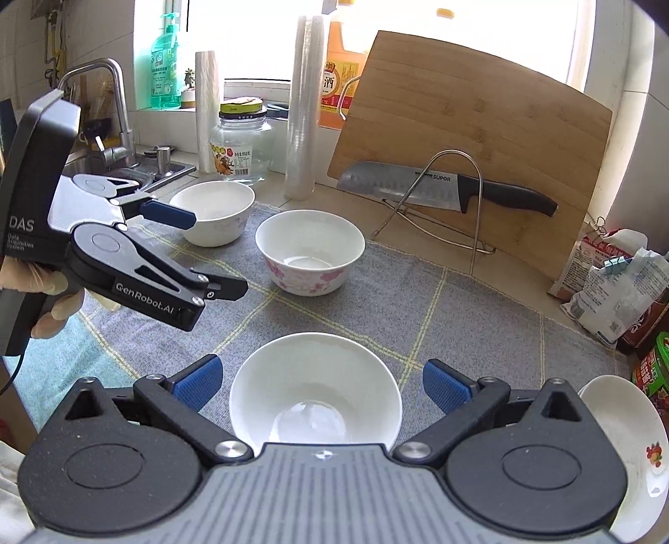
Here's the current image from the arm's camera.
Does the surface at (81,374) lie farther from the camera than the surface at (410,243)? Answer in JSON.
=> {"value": false}
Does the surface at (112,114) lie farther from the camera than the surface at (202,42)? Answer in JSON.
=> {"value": true}
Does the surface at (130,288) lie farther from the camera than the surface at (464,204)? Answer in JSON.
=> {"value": false}
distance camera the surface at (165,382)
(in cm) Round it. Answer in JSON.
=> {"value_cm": 9}
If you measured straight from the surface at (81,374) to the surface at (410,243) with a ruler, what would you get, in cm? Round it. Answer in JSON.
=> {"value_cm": 43}
